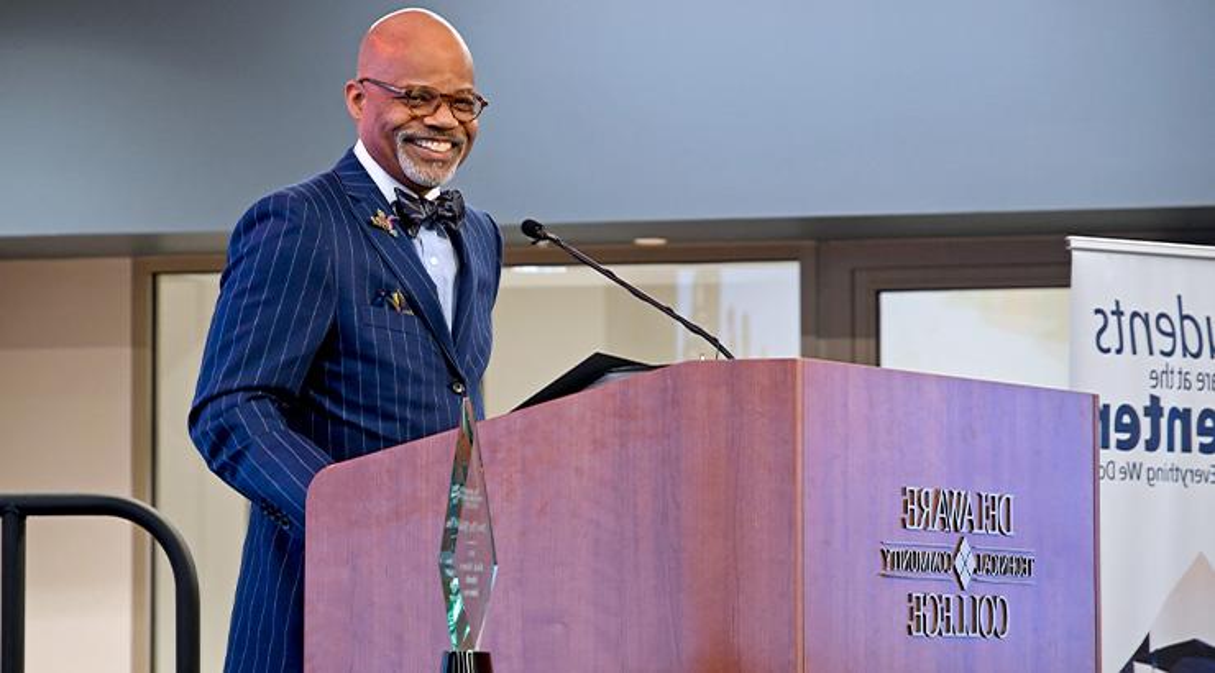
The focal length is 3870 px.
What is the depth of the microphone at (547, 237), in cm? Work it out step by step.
Edge pixels: (521, 222), (734, 359)
Physical span across the view ≈ 34.8 cm
Span in pixels = √((734 - 521)² + (359 - 222)²) = 253 px
Distance = focal length · physical span / span in pixels = 3870 · 34.8 / 253 = 532.3 cm
